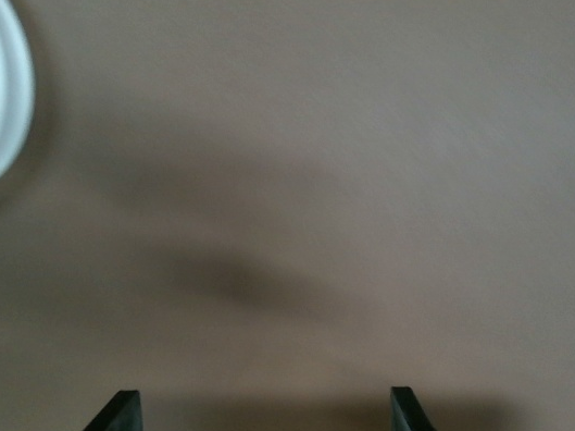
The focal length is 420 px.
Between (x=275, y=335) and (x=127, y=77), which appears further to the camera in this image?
(x=275, y=335)

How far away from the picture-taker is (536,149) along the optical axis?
0.783ft

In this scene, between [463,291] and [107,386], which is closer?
[463,291]

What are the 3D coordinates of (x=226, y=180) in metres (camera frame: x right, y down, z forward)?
(-0.036, -0.020, 0.249)

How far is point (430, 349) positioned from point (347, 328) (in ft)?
0.18

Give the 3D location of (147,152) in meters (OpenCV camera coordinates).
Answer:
(-0.081, -0.036, 0.248)

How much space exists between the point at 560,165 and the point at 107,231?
0.27m

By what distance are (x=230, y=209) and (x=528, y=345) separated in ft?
0.67

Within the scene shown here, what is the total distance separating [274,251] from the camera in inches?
10.04

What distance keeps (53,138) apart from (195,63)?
9.4 centimetres

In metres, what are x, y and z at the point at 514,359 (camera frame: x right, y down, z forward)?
(0.145, 0.092, 0.261)

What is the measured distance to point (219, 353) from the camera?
268 mm

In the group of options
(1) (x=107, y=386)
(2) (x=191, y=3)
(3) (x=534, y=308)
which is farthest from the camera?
(1) (x=107, y=386)

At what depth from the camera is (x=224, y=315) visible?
0.26 m

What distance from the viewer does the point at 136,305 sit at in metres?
0.26

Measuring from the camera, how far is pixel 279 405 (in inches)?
10.74

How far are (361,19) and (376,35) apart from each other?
12mm

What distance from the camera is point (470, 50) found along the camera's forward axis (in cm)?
23.2

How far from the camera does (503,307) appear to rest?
25.5cm

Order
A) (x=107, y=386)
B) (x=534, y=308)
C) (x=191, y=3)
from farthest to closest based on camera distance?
1. (x=107, y=386)
2. (x=534, y=308)
3. (x=191, y=3)

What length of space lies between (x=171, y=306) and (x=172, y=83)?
0.13m

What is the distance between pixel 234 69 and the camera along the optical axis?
238mm

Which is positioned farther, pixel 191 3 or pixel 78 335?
pixel 78 335
